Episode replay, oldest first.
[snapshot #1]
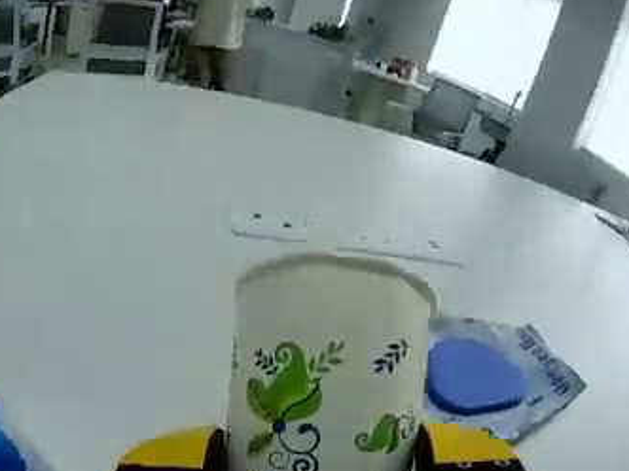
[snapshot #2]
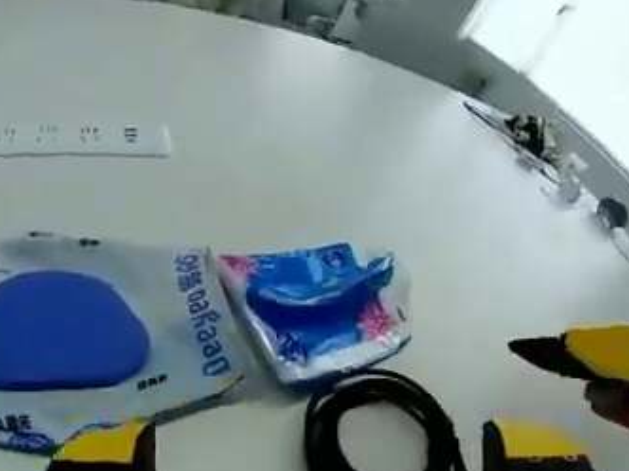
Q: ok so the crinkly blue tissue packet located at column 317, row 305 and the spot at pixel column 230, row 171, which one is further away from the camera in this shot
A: spot at pixel column 230, row 171
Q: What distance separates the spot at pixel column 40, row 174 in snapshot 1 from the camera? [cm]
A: 37.3
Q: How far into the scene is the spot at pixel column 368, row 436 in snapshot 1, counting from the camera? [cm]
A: 8.9
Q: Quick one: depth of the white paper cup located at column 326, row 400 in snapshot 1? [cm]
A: 9.0
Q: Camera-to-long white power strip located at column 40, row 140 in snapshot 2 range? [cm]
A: 29.6
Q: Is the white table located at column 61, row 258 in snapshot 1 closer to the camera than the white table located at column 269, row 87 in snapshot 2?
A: yes
